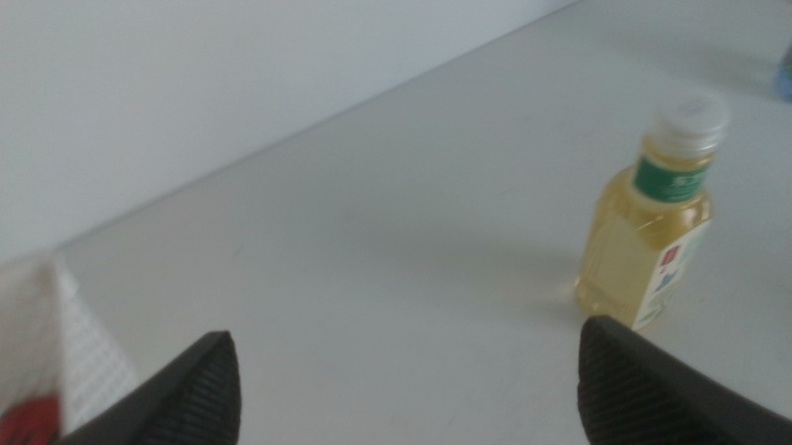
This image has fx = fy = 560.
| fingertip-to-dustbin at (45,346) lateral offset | left by 28.3 cm |
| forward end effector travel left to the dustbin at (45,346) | 28.2 cm |
